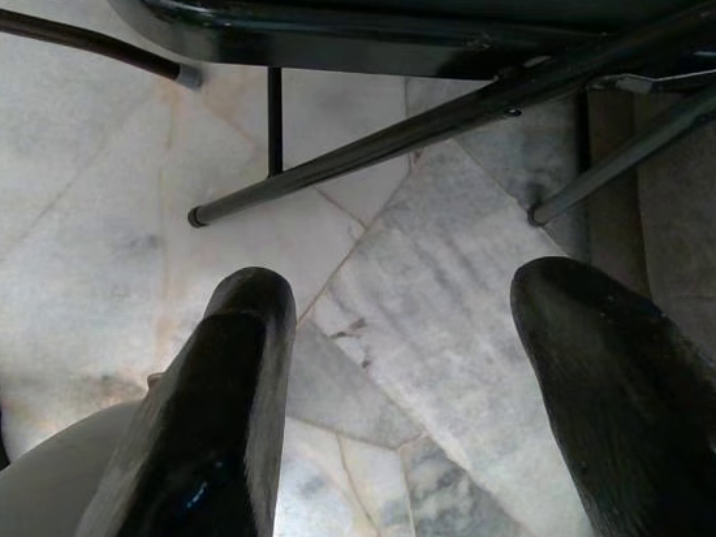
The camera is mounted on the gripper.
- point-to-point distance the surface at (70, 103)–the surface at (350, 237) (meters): 0.371
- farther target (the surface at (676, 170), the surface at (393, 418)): surface at (393, 418)
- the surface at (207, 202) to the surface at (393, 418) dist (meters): 0.351
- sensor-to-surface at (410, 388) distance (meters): 0.662
